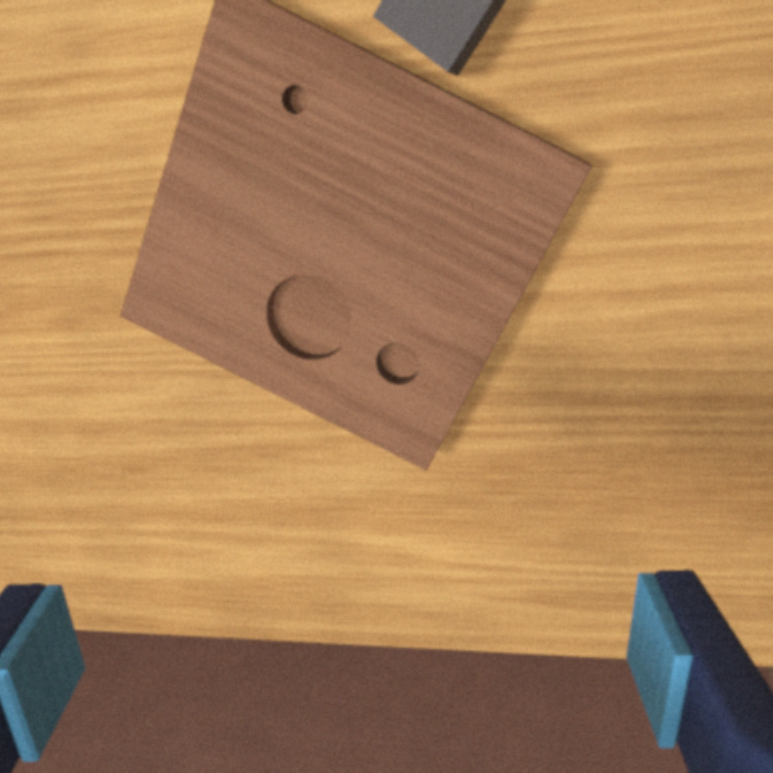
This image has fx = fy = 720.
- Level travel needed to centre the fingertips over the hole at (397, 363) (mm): 25 millimetres
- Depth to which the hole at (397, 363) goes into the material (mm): 9 millimetres
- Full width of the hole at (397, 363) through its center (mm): 16 millimetres
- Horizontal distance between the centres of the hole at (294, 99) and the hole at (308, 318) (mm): 74 millimetres
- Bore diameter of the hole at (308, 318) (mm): 33 millimetres
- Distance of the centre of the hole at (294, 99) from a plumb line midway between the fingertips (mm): 99 millimetres
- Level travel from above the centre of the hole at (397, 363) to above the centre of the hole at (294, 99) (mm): 96 millimetres
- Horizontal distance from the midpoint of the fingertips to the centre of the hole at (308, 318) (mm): 57 millimetres
